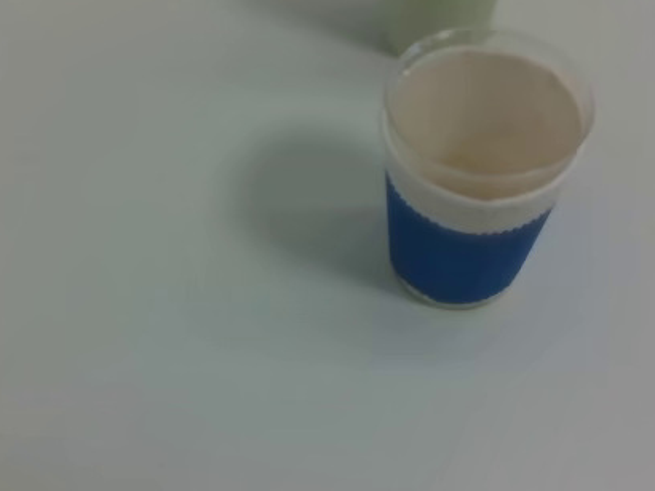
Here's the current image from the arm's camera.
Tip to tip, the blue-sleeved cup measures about 11.1 cm.
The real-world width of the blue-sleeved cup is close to 6.9 cm.
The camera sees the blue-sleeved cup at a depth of 37.9 cm.
